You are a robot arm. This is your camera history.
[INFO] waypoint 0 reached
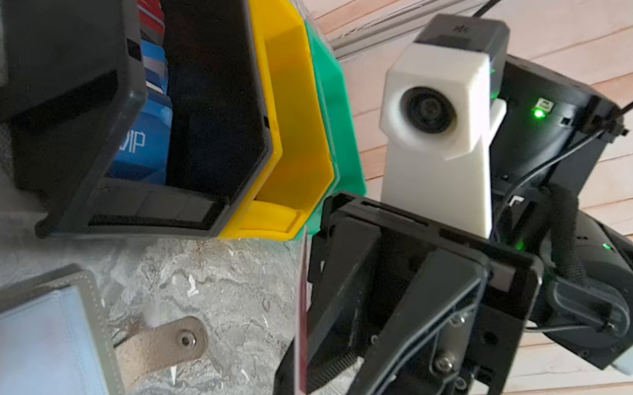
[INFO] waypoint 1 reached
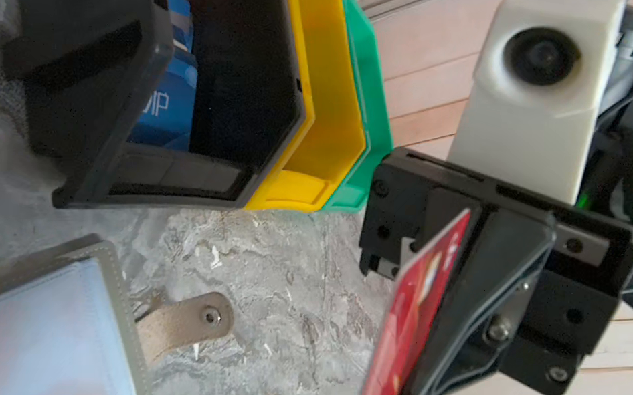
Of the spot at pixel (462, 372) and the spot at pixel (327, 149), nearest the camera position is the spot at pixel (462, 372).
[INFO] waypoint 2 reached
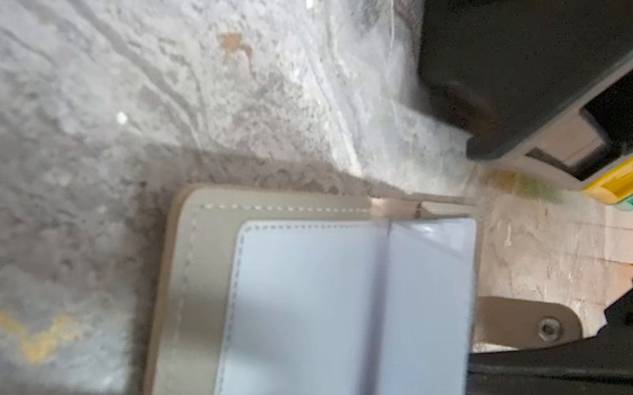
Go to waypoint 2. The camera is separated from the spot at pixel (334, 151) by twelve centimetres.
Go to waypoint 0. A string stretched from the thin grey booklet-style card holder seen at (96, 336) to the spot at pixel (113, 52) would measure twelve centimetres.
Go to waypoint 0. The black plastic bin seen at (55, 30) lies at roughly nineteen centimetres from the camera.
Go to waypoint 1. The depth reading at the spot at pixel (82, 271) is eighteen centimetres.
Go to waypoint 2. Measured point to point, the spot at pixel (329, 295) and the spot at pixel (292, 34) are six centimetres apart.
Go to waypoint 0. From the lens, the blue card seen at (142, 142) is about twenty-five centimetres away.
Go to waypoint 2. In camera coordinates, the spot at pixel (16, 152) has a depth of six centimetres.
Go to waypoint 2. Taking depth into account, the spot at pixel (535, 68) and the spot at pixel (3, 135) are thirteen centimetres apart.
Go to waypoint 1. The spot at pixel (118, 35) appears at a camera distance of fifteen centimetres.
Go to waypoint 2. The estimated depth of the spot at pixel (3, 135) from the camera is six centimetres.
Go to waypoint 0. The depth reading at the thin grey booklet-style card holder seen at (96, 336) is twenty-one centimetres.
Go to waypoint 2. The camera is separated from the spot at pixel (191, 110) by nine centimetres.
